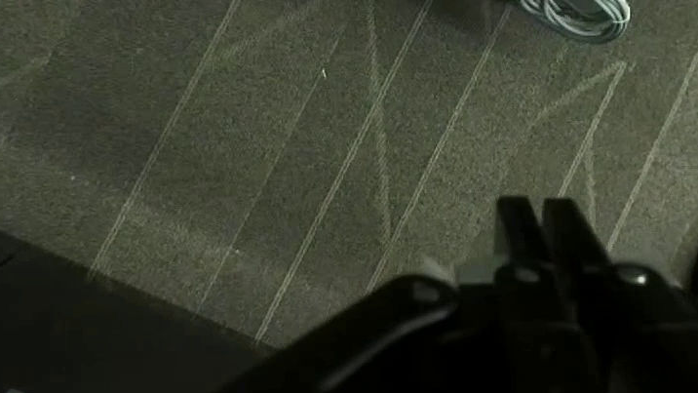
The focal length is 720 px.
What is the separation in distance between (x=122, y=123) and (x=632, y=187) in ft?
2.374

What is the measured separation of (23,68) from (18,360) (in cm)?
44.0

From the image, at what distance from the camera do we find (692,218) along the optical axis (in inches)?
42.10

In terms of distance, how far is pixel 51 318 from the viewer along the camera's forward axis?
2.262ft

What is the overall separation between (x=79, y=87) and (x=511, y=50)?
1.871 feet

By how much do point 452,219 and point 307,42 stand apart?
31.6 cm

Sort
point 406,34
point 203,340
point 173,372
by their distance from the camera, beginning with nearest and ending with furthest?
point 173,372
point 203,340
point 406,34

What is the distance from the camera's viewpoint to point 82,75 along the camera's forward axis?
90.2 cm

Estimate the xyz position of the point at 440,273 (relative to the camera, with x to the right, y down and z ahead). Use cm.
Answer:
(12.7, 10.6, 99.3)

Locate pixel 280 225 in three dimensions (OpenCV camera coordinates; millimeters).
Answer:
(-89, 38, 960)

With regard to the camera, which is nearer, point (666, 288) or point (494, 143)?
point (666, 288)

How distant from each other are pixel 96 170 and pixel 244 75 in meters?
0.215

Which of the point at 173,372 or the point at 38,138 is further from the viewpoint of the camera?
the point at 38,138

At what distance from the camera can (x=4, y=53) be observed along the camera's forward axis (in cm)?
88.7

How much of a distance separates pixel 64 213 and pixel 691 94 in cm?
89.8

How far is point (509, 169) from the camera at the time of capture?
3.303 feet

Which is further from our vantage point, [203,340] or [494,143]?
[494,143]

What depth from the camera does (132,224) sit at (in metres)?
0.931

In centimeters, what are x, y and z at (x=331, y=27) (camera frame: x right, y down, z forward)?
(-2.2, -22.4, 94.1)

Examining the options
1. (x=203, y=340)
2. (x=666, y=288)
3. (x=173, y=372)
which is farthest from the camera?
(x=203, y=340)

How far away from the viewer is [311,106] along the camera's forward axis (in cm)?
94.9

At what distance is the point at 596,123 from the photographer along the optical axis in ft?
3.364

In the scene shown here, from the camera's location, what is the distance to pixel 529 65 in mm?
996
